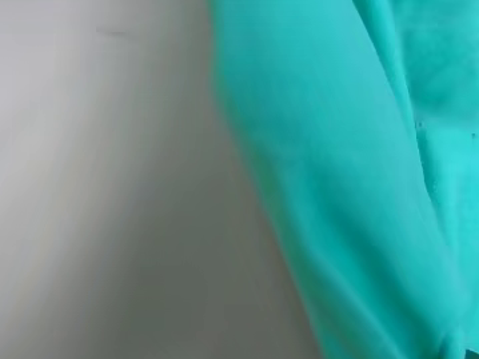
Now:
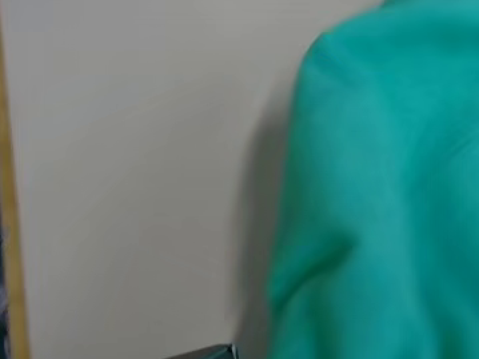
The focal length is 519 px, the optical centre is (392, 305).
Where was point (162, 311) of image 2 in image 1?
out of view
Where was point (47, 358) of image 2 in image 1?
out of view
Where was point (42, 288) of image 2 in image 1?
out of view
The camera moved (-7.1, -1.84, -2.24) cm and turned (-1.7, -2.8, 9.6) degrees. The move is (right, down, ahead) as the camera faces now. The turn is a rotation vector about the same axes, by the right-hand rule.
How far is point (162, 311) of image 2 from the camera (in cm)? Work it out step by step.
Match in image 1: out of view, so can't triangulate
Depth ≈ 15.1 cm
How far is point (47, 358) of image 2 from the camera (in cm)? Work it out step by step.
Match in image 1: out of view, so can't triangulate
Depth ≈ 14.1 cm
